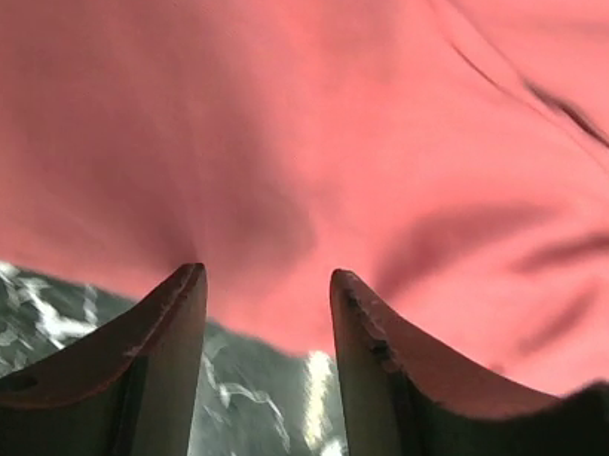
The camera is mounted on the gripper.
The depth of the spot at column 544, row 33 is 0.19 m.
The distance from the camera to the spot at column 455, row 155 minus the distance to the spot at column 505, row 446 comes out to 0.15 m.
The spot at column 406, row 107 sits 0.18 m from the camera.
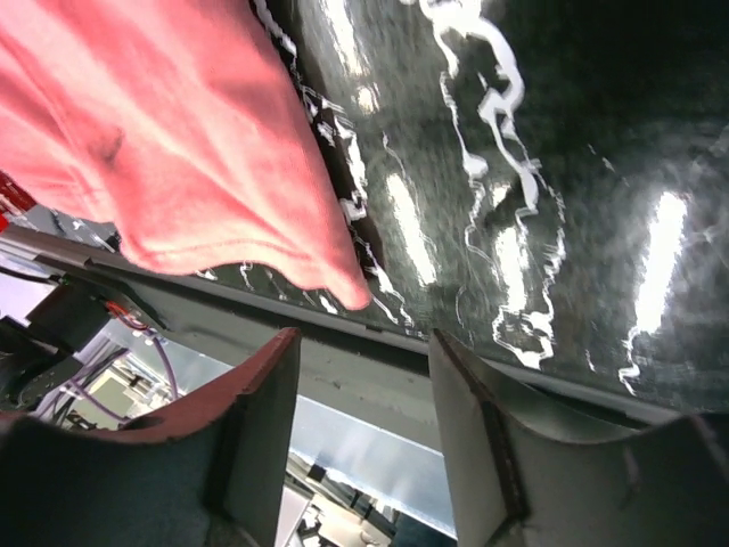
The depth of the spot at column 598, row 260 is 0.13 m.
The distance from the camera to the spot at column 415, row 189 minus the distance to the spot at column 206, row 64 comes out to 0.02 m.
The spot at column 408, row 214 sits 0.15 m from the camera.
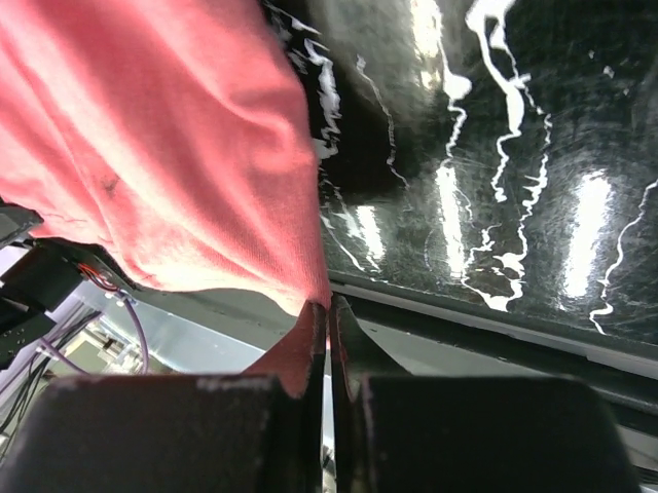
The depth of the spot at column 411, row 201 is 0.14 m.
The distance from the camera to the spot at column 600, row 378 minus the distance to the spot at column 270, row 180 comes out to 0.04 m.
The spot at column 643, row 152 sits 0.09 m from the camera.
